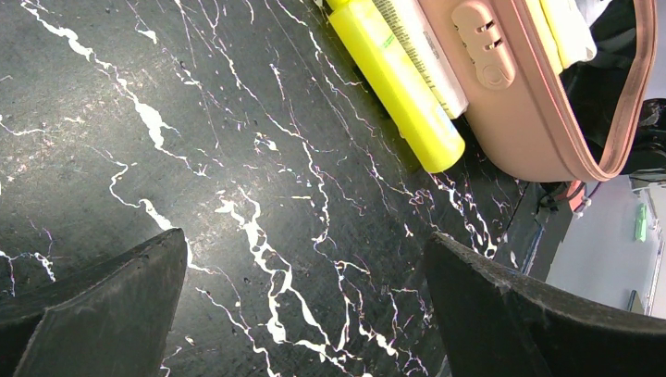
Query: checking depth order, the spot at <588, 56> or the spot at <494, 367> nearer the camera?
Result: spot at <494, 367>
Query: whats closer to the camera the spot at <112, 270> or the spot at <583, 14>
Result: spot at <112, 270>
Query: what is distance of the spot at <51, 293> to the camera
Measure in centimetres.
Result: 8.3
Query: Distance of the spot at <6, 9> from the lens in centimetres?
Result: 18.8
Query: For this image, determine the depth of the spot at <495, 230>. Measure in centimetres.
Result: 48.7
